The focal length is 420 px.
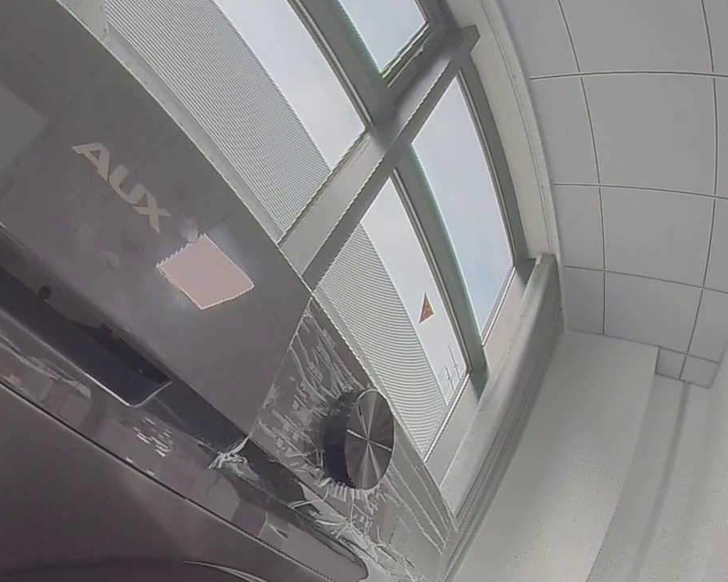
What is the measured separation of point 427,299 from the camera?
1.934m

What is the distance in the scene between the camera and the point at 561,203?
2394 millimetres

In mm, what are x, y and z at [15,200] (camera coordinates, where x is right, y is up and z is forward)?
(-99, 35, 100)

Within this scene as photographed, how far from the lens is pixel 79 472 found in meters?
0.118

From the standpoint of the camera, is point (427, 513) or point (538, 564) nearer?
point (427, 513)

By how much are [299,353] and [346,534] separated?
0.135 m

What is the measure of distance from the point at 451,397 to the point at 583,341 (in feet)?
4.139

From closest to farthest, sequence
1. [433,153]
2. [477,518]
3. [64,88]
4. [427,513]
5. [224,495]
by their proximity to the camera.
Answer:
[64,88] < [224,495] < [427,513] < [433,153] < [477,518]

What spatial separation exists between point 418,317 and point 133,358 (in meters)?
1.789

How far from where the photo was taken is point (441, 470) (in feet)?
6.764

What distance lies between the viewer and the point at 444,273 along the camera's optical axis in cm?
198.3

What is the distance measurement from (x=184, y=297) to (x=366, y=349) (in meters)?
1.455

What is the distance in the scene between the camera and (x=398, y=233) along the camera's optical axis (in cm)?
168.3

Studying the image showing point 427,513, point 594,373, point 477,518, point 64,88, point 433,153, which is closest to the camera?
point 64,88

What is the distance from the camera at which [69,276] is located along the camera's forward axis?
0.113m

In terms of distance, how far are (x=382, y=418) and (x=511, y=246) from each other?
257.9 cm

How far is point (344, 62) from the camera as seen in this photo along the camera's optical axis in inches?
54.73

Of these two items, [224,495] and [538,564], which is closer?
[224,495]

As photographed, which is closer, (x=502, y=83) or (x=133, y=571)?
(x=133, y=571)

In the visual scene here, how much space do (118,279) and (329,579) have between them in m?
0.243

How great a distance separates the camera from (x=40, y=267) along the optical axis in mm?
107

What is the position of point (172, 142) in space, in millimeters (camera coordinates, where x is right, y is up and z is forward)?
(-70, 62, 155)

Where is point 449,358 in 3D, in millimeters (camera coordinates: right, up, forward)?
(445, -330, 2222)
